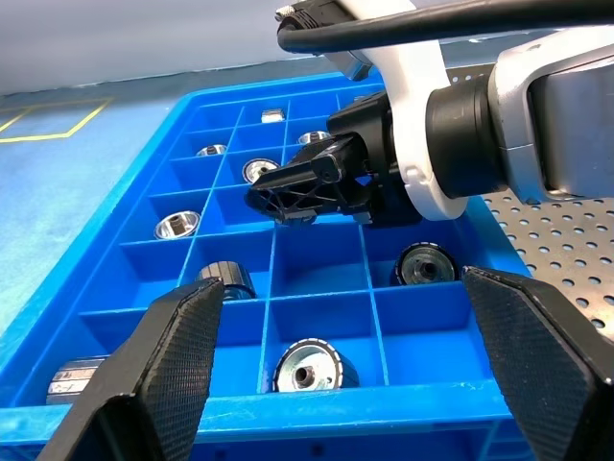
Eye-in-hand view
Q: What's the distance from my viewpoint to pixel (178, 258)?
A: Roughly 24.3 cm
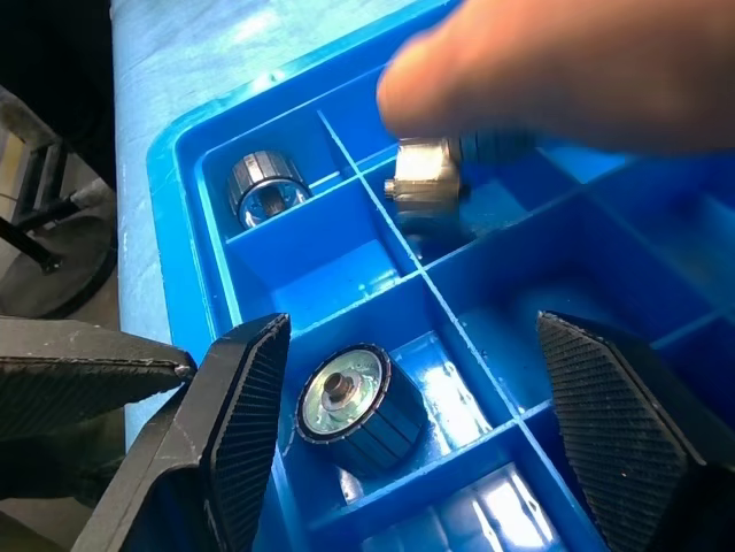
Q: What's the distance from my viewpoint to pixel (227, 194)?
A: Roughly 19.3 cm
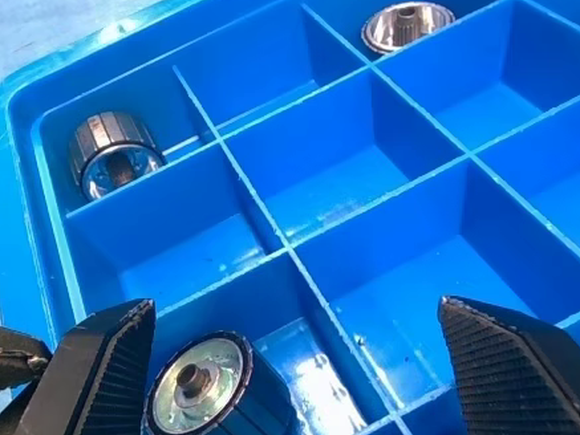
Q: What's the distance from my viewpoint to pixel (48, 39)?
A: Roughly 31.4 cm
